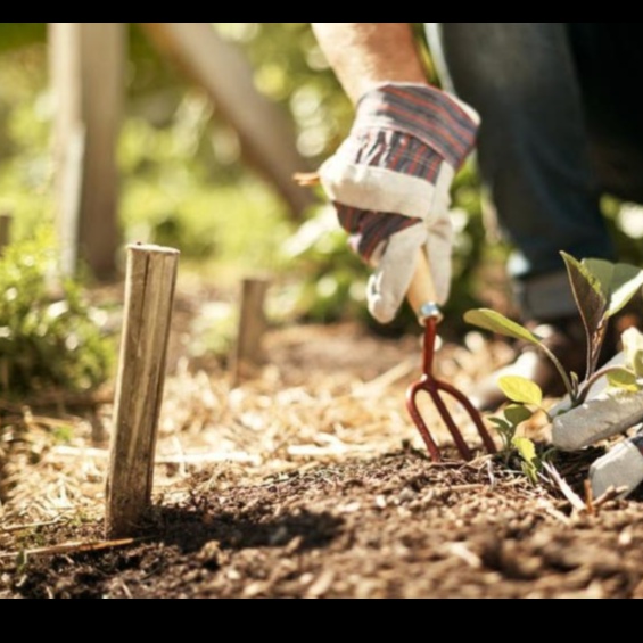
The striped gardening glove seen at (400, 186) is approximately 0.11m in width.
Measured in 3D, the distance from the hand fork seen at (429, 379) to the shoe seen at (538, 362) is 0.31m.
The distance separating the wooden stake seen at (138, 386) and the striped gardening glove seen at (400, 186) is roughly 0.29m.
